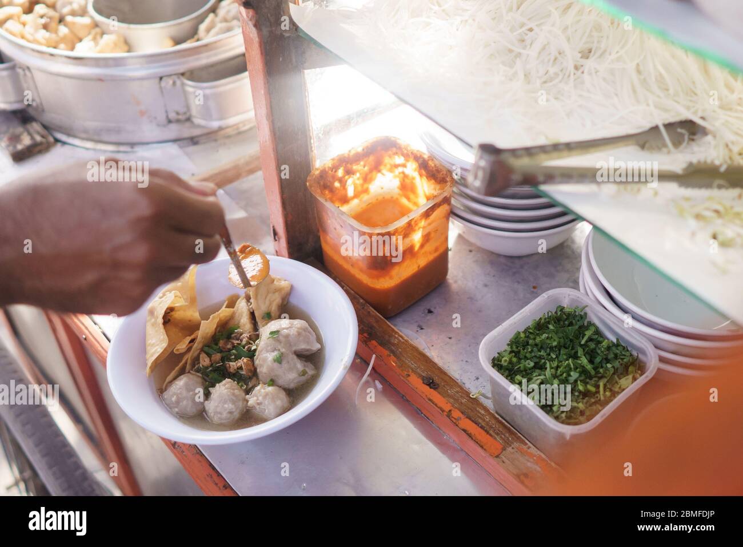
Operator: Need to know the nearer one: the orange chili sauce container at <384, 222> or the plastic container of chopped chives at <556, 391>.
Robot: the plastic container of chopped chives
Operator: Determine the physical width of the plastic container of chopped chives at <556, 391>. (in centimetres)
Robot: Just about 10.7 cm.
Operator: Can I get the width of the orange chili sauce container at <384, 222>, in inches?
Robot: roughly 4.1 in
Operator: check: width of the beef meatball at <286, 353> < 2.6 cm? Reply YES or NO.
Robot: NO
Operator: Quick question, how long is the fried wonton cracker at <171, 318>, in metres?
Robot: Roughly 0.089 m.
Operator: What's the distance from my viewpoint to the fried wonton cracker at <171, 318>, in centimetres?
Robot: Its depth is about 67.0 cm.
